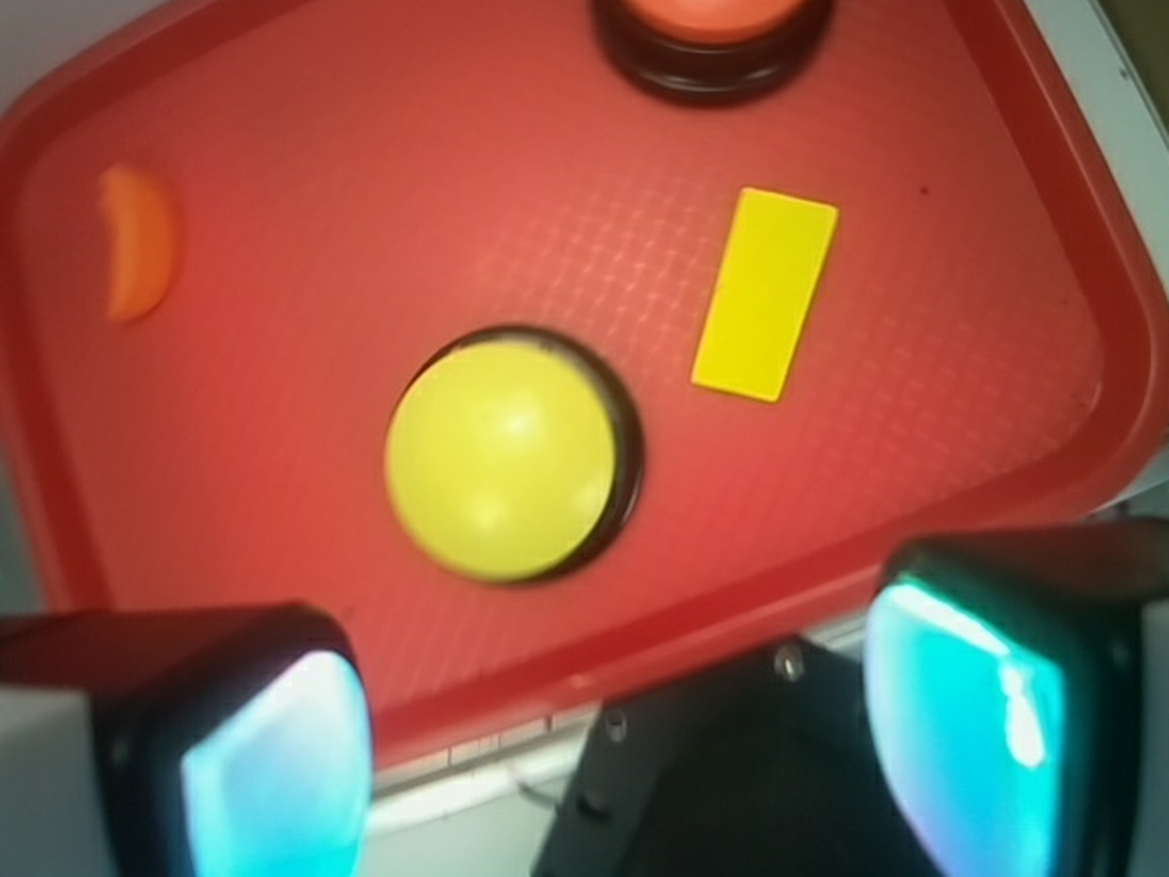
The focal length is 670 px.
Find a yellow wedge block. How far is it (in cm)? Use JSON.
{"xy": [781, 233], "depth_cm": 23.9}
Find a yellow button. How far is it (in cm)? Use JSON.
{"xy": [507, 395], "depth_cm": 22.0}
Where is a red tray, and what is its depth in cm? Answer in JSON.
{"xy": [385, 116], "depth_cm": 26.8}
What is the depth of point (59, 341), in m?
0.282
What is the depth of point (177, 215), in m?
0.280
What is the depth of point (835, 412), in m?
0.242
